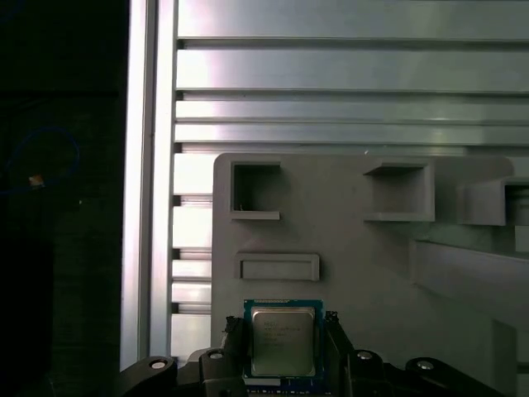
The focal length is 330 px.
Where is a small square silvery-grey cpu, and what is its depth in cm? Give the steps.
Position in the image: (283, 330)
Opposite edges: (283, 307), (283, 375)
Size in pixels = 375 − 307 = 68 px
True size ≈ 3.1 cm
Depth = focal length × true size ÷ size in pixels = 330 × 3.1 ÷ 68 = 15.0 cm
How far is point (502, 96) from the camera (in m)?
0.24
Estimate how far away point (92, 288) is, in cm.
109.2
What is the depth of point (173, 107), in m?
0.25
